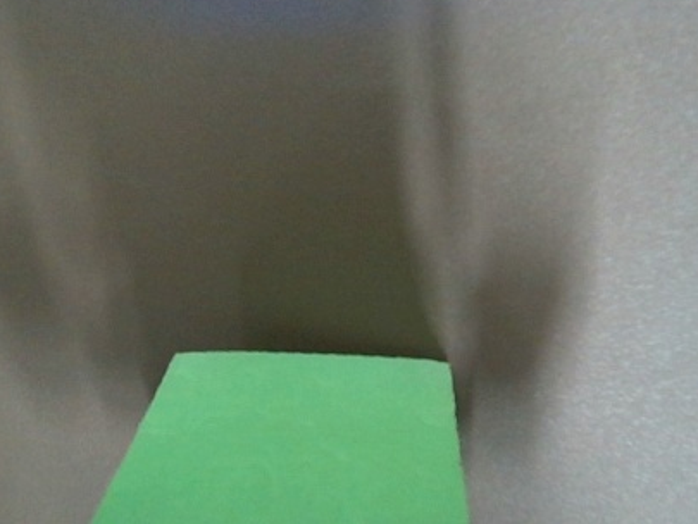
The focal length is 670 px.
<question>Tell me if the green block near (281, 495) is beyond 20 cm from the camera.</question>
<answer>nope</answer>
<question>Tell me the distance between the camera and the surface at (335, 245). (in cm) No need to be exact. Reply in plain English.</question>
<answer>Looks like 14 cm.</answer>
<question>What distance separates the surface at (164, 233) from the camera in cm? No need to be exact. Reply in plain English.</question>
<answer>Roughly 15 cm from the viewpoint.</answer>
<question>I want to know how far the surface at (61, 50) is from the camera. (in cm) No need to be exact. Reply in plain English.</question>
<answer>Estimated at 14 cm.</answer>
